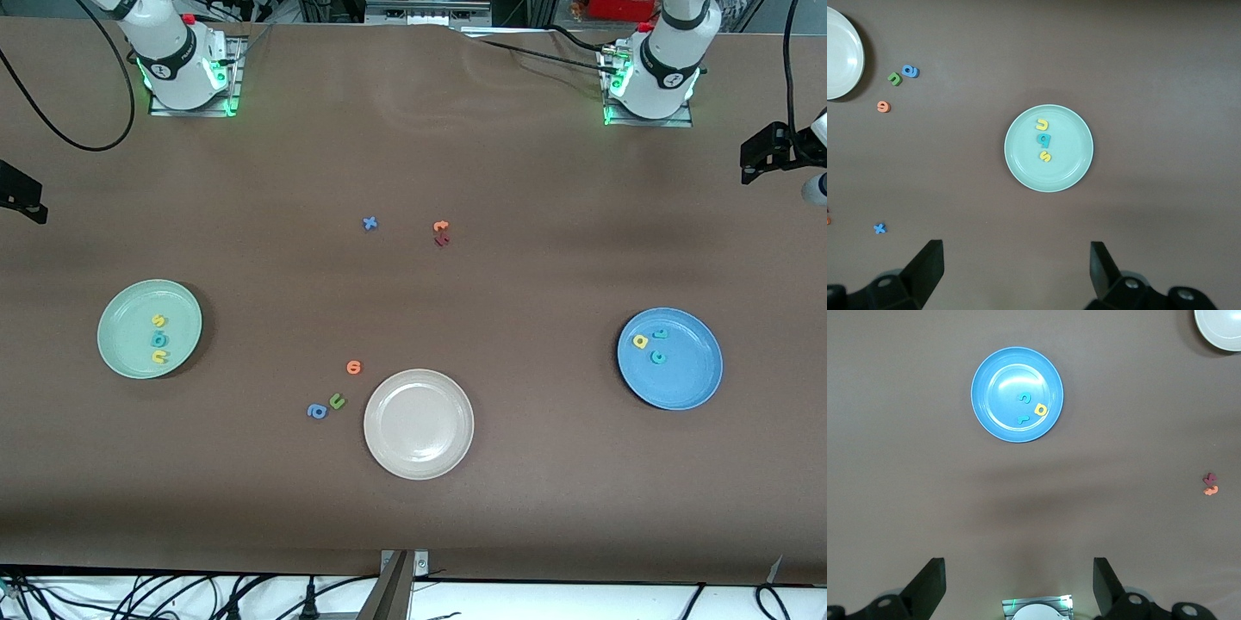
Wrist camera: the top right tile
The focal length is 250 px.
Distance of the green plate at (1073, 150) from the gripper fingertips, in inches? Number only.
16.9
